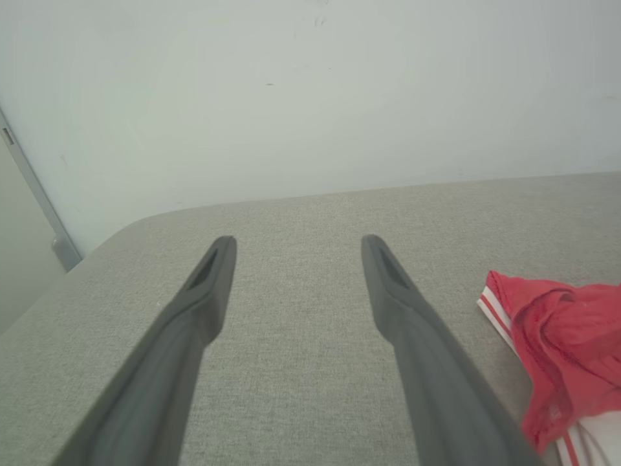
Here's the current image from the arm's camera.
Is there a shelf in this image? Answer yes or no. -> No.
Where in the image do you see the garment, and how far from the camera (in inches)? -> (609, 336), 7 inches
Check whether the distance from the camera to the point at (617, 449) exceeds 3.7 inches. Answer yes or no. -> Yes.
